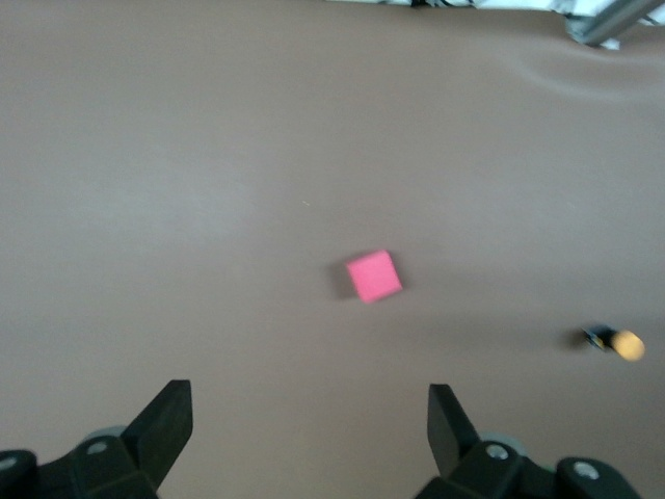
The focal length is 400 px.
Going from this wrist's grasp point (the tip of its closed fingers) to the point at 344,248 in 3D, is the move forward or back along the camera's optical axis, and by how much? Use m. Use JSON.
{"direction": "forward", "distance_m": 0.477}

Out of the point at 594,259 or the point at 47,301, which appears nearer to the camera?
the point at 47,301

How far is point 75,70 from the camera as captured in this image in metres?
0.60

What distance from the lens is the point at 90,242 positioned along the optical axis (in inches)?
24.36

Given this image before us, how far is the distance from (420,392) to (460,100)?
0.48 metres

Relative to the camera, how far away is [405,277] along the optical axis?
0.65 m

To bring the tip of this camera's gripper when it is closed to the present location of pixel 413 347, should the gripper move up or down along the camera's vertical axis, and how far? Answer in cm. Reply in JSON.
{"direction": "down", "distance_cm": 9.1}

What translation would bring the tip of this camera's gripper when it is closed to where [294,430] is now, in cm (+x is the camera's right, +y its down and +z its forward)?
(-5.7, 22.6, 48.9)

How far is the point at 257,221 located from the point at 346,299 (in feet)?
0.61

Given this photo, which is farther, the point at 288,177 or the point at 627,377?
the point at 627,377

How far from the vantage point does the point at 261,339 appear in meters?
0.64

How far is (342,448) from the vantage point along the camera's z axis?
0.66m

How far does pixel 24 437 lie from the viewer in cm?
63.0

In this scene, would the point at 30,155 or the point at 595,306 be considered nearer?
the point at 30,155

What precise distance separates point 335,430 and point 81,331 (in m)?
0.43

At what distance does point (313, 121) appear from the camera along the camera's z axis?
0.63 m

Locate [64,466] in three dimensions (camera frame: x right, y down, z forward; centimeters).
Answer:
(-7.0, 5.5, 10.3)

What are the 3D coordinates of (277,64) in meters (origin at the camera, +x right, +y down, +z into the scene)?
(-0.089, -0.291, 0.618)

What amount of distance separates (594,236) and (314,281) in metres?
0.47

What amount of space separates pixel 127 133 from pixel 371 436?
2.022ft

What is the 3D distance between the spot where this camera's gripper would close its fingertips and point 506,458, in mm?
84

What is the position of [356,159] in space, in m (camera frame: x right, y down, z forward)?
(0.033, -0.148, 0.634)

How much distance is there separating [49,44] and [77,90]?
0.08 meters

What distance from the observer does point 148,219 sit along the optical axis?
62.1 cm

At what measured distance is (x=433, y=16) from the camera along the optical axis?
24.67 inches
